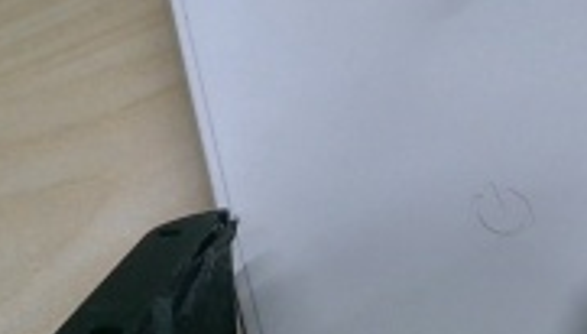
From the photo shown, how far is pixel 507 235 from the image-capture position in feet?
0.32

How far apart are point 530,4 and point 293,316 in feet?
0.28

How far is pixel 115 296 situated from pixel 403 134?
52 mm

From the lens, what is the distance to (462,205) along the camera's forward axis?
10.0 cm

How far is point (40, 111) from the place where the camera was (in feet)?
0.47

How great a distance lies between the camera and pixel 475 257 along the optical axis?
0.10 m

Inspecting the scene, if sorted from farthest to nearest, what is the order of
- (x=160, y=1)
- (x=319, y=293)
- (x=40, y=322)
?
(x=160, y=1) → (x=40, y=322) → (x=319, y=293)

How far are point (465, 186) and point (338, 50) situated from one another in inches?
1.54

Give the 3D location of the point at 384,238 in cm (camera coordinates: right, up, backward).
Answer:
(1.3, -1.0, -9.7)

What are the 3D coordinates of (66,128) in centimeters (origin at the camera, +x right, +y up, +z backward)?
(-4.2, 0.7, -14.0)

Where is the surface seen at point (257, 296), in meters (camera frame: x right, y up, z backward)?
(-0.004, -0.017, -0.094)

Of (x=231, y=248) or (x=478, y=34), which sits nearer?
(x=231, y=248)

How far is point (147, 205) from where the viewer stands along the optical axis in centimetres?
12.9

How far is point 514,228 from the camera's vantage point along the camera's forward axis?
9.8cm

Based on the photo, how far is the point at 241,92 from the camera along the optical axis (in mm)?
116

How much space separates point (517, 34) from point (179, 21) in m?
0.06

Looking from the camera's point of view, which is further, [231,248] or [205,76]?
[205,76]

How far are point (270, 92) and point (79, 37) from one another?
5.8 centimetres

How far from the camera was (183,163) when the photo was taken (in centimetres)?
13.5

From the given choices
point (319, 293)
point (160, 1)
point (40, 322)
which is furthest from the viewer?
point (160, 1)

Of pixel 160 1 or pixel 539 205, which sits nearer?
pixel 539 205

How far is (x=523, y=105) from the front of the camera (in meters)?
0.11
